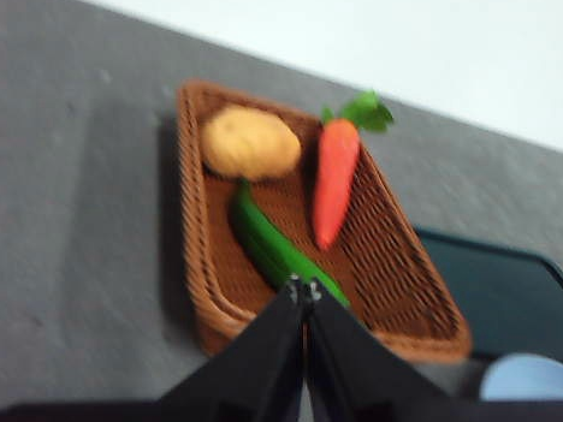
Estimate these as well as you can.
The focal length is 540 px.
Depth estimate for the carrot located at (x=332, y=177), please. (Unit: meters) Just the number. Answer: 0.488
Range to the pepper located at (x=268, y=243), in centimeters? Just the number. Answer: 39.9
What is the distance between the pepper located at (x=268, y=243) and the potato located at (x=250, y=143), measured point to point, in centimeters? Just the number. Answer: 10.6
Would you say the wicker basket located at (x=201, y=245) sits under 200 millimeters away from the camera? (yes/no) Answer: No.
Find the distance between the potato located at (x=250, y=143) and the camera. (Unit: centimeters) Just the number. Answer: 46.4
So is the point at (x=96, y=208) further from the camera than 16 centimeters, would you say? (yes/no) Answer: Yes.
